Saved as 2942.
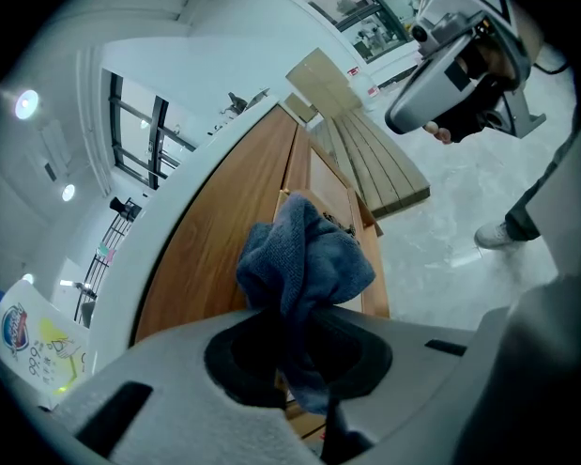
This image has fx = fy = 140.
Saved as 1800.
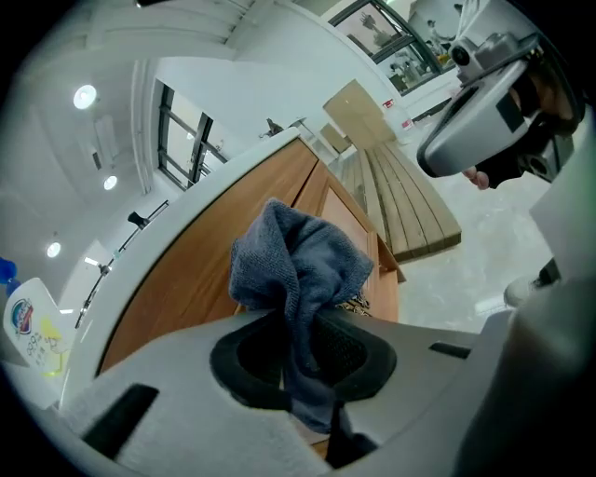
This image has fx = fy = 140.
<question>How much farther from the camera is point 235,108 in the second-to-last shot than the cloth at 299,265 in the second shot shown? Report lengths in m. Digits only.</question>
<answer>1.217</answer>
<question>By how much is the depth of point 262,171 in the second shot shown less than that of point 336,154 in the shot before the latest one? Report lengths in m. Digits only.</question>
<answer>0.883</answer>
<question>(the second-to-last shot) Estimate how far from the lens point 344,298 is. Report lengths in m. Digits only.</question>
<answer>0.092</answer>
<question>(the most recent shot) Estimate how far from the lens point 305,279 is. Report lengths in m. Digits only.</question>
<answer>0.094</answer>
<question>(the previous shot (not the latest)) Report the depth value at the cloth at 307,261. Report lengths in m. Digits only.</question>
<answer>0.095</answer>
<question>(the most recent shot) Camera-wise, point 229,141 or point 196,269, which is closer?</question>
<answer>point 196,269</answer>
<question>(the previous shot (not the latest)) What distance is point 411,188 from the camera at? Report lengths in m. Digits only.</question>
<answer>0.560</answer>
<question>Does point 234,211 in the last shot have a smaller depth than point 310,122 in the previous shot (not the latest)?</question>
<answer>Yes.</answer>
